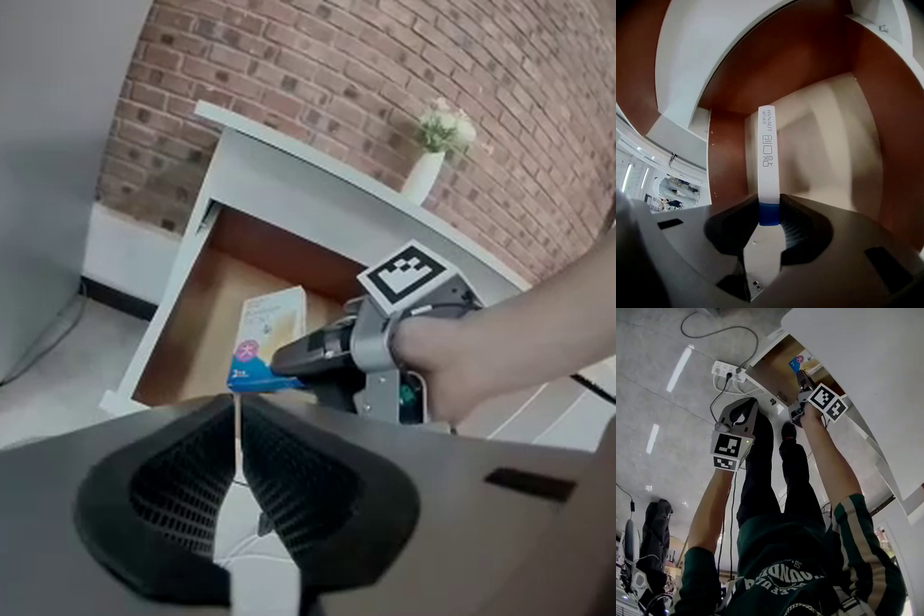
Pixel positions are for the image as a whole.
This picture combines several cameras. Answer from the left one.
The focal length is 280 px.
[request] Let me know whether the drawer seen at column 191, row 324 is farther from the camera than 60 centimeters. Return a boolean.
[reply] False
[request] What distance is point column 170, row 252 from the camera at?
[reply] 82.2 centimeters
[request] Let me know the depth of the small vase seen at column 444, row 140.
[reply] 68.0 centimeters
